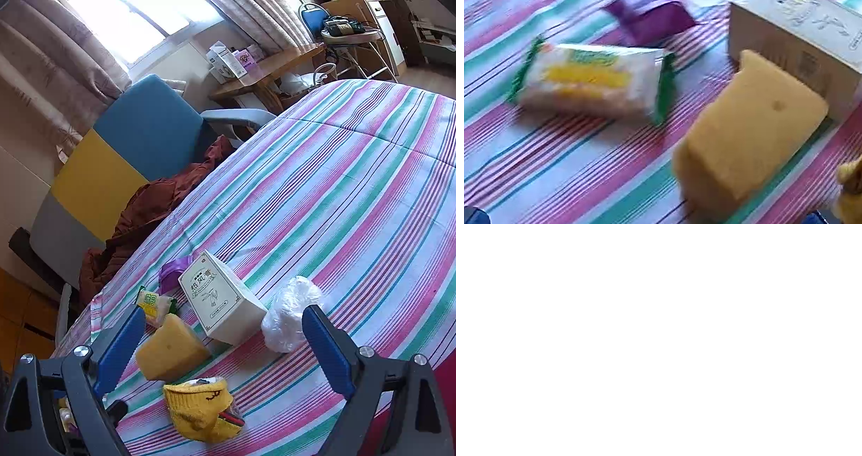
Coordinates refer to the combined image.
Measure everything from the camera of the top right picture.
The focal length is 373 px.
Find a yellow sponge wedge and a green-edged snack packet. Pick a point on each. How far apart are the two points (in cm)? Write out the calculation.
Yellow sponge wedge: at (747, 140), depth: about 16.6 cm
Green-edged snack packet: at (596, 82), depth: about 23.9 cm
Gap in the image plane: about 8.4 cm
Depth gap = 23.9 - 16.6 = 7.3 cm
Total distance = sqrt(gap in the image plane^2 + depth gap^2) = sqrt(8.4^2 + 7.3^2) = 11.1 cm
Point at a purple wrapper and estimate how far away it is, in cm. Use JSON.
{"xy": [650, 16], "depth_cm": 26.0}
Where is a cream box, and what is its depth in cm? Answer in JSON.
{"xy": [811, 37], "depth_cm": 20.1}
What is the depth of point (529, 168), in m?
0.22
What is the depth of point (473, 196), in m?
0.21
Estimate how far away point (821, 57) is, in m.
0.20
